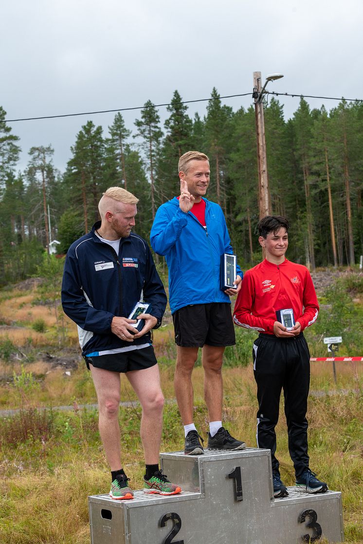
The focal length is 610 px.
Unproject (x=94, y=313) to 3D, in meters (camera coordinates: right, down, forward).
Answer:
(-0.61, 0.29, 4.27)

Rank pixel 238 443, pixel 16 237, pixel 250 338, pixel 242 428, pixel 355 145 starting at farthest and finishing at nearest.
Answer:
1. pixel 16 237
2. pixel 355 145
3. pixel 250 338
4. pixel 242 428
5. pixel 238 443

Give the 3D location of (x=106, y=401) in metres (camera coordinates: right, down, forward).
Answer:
(-0.53, 0.91, 4.29)

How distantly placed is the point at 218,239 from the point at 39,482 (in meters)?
3.17

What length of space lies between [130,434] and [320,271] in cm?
4536

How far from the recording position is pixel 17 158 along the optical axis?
58219 mm

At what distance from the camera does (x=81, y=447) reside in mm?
8547

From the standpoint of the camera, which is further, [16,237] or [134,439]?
[16,237]

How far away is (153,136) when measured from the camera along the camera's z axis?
53.5 m

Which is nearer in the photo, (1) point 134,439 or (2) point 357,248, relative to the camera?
(1) point 134,439

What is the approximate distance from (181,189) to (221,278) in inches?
30.5

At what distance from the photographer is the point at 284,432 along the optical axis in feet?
26.4

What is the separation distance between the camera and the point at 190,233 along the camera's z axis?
486 cm

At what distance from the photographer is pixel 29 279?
209 ft

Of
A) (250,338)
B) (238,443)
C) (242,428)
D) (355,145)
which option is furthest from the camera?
(355,145)

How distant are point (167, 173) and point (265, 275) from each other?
47721 millimetres

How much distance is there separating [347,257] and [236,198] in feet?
42.2

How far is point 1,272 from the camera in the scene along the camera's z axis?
6506 centimetres

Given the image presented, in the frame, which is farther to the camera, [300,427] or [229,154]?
[229,154]

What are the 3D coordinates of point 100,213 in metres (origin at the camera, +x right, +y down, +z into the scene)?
(-0.61, -0.44, 4.58)

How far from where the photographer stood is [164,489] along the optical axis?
14.0 ft

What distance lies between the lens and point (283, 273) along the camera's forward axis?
5129 millimetres

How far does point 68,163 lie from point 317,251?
28175 millimetres
